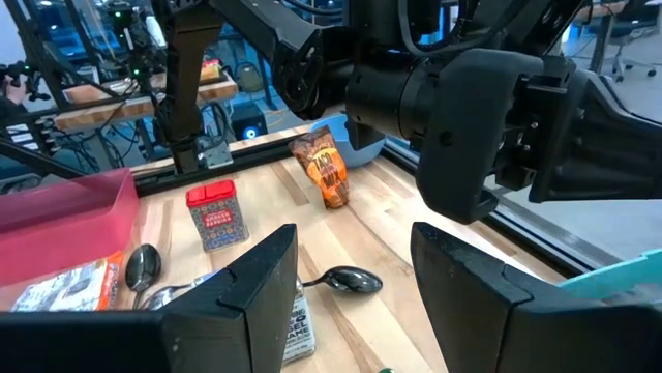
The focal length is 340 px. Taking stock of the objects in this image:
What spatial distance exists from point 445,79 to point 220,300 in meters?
0.10

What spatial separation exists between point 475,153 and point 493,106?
17 millimetres

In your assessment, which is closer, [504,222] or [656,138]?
[656,138]

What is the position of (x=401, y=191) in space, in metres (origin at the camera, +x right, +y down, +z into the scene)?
(0.119, 0.013, 0.552)

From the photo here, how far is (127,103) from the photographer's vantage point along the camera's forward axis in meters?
1.49

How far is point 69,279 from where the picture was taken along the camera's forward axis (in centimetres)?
40.3

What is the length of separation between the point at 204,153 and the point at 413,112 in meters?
0.59

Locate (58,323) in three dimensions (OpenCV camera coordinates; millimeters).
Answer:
(-29, 15, 35)

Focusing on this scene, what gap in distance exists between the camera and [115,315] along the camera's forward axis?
0.116ft

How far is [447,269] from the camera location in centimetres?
8.6

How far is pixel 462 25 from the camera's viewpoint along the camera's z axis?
0.19 meters

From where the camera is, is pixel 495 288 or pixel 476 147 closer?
pixel 495 288

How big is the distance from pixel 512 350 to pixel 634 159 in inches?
5.14

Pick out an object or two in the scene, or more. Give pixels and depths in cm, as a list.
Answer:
- orange snack packet (324, 165): 51.3 cm
- small red spice tin (214, 216): 45.4 cm

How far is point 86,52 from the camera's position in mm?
2190

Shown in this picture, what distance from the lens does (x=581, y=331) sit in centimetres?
4.7

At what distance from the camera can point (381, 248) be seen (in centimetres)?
43.6

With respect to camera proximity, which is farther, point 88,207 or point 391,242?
point 88,207
